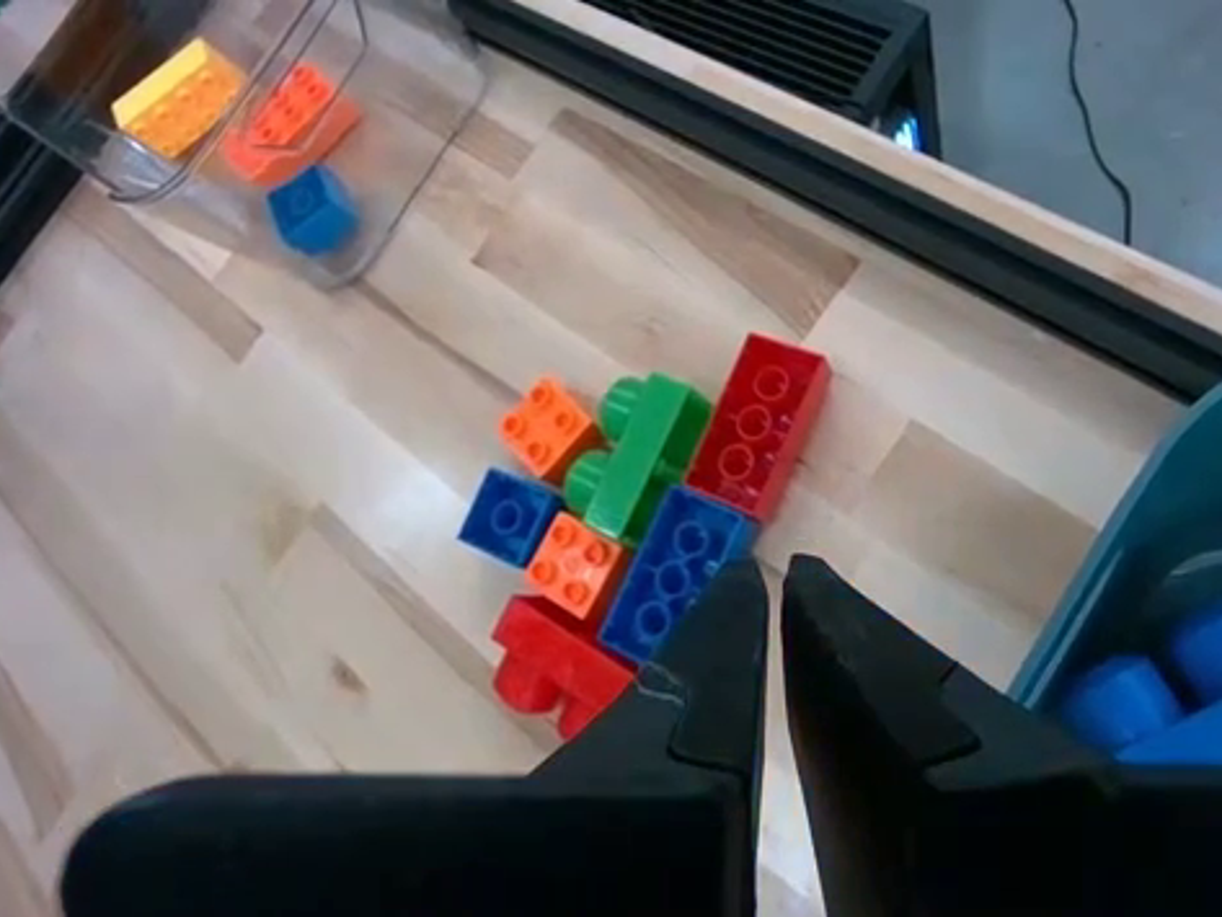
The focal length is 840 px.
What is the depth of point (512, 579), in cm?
35.0
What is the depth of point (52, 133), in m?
0.501
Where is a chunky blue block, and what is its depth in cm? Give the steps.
Location: (311, 205)
Opposite edges: (292, 178), (335, 248)
Size in pixels = sqrt((335 - 292)^2 + (248 - 178)^2) = 82 px
Actual size ≈ 4.0 cm
Distance = focal length * actual size / size in pixels = 840 * 4.0 / 82 = 41.0 cm
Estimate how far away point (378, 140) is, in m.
0.435
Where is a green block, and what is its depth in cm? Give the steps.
Location: (654, 412)
Opposite edges: (599, 531), (670, 379)
Size in pixels = sqrt((670 - 599)^2 + (531 - 379)^2) = 168 px
Actual size ≈ 6.2 cm
Distance = focal length * actual size / size in pixels = 840 * 6.2 / 168 = 31.0 cm
